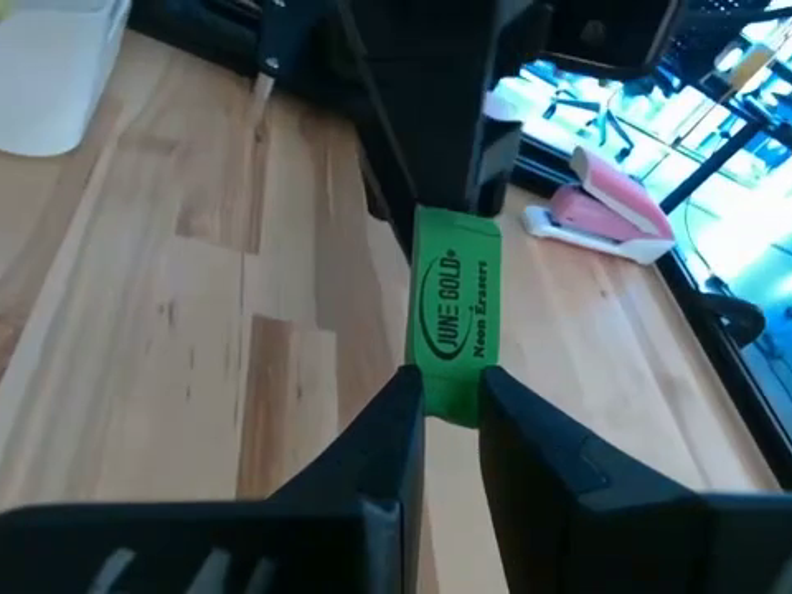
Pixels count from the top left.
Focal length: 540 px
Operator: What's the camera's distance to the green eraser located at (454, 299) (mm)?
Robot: Roughly 119 mm from the viewpoint.
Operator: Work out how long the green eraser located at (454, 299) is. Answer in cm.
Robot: close to 4.7 cm
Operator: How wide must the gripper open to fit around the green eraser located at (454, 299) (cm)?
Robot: Around 2.0 cm across.
